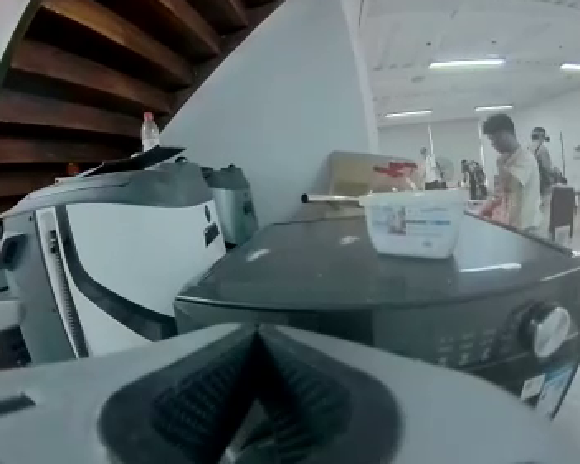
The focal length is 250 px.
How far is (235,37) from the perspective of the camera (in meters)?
1.364

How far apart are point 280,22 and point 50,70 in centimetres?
142.5

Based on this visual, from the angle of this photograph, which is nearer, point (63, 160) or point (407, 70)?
point (63, 160)

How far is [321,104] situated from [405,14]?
158.7 centimetres

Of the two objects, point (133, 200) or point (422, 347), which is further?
point (133, 200)

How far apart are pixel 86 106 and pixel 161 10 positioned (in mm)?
672

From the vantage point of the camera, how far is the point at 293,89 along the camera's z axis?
150.4cm

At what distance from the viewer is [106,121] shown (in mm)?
1177

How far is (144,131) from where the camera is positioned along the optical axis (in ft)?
2.437

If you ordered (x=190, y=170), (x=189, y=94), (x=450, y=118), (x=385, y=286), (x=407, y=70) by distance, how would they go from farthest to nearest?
(x=450, y=118)
(x=407, y=70)
(x=189, y=94)
(x=190, y=170)
(x=385, y=286)

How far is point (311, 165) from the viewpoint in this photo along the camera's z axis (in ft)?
5.388

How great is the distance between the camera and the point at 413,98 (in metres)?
4.041

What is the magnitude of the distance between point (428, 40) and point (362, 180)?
8.773ft

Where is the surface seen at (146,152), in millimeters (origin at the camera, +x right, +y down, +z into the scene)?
(-397, -216, 599)

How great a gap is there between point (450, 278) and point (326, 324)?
0.544ft

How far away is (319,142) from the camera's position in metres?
1.601

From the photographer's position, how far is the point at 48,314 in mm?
476

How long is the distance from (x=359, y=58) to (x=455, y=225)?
177.3cm

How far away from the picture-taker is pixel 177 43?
44.95 inches

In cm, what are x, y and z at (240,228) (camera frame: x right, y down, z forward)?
(-25.0, -1.5, 123.8)

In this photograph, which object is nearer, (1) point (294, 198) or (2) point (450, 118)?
(1) point (294, 198)

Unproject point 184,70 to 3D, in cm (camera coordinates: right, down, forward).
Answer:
(-67.3, -104.7, 132.4)

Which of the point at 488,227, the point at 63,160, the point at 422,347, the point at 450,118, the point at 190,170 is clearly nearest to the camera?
the point at 422,347
